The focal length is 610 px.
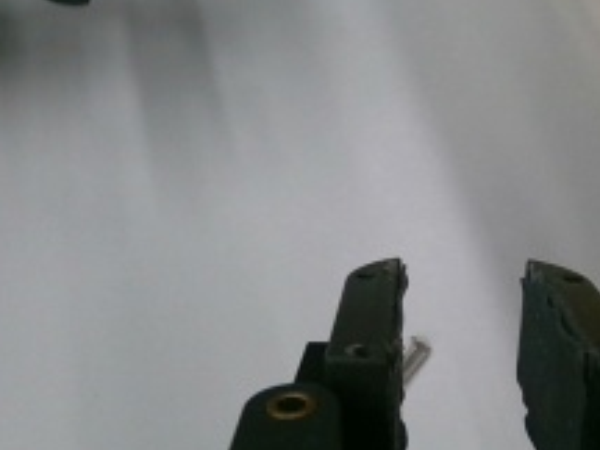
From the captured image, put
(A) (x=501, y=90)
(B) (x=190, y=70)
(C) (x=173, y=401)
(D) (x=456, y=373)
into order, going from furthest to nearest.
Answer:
1. (B) (x=190, y=70)
2. (A) (x=501, y=90)
3. (C) (x=173, y=401)
4. (D) (x=456, y=373)

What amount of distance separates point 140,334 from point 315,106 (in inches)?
5.07

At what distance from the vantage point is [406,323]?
8.95 inches

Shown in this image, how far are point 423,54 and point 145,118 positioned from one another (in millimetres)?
140

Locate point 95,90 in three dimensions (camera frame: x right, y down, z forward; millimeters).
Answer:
(-103, -69, 338)

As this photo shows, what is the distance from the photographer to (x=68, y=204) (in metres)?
0.305

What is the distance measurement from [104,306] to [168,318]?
0.031 m

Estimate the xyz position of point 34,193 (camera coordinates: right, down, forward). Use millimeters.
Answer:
(-124, -14, 314)

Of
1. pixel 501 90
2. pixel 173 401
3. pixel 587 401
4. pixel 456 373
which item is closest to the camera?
pixel 587 401

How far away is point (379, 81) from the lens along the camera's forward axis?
0.289m

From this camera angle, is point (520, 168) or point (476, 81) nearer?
point (520, 168)

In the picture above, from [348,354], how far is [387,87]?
0.755ft

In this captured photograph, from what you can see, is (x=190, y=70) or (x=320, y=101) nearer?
(x=320, y=101)

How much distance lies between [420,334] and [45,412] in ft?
0.500

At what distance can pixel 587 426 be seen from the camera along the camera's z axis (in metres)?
0.065

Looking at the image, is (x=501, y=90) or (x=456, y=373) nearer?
(x=456, y=373)

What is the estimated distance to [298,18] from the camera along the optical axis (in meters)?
0.324

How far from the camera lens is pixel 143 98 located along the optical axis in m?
0.326

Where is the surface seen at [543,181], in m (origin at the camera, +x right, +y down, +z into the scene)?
(0.100, -0.018, 0.239)

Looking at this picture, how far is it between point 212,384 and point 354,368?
0.178m

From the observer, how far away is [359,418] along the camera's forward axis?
0.072 meters

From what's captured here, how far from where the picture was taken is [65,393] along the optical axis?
0.257 metres

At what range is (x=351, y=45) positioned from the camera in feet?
1.002
